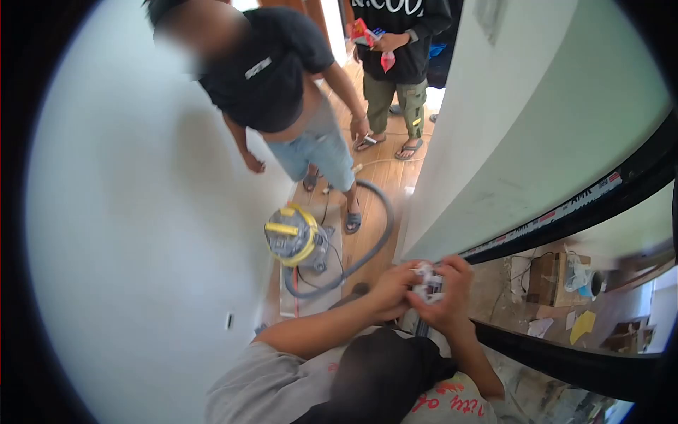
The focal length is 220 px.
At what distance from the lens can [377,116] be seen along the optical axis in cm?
131.4

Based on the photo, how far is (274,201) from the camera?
1.441 m

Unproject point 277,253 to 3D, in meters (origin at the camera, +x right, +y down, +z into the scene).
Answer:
(-0.398, 0.191, 1.018)

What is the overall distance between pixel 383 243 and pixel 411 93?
94.4cm

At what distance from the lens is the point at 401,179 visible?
1.536m

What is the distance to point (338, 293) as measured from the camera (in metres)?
1.329

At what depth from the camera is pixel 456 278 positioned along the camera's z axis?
0.299 meters

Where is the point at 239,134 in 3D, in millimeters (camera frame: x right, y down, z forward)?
(-480, -329, 747)

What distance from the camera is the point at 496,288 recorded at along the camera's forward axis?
1.326 meters

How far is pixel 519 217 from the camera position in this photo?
356mm

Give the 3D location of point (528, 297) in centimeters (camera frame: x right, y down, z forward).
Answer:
(136.1, 65.3, 123.2)

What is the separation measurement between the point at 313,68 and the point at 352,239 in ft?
3.539

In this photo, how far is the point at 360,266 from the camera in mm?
1374

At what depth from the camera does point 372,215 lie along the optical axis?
1470 millimetres
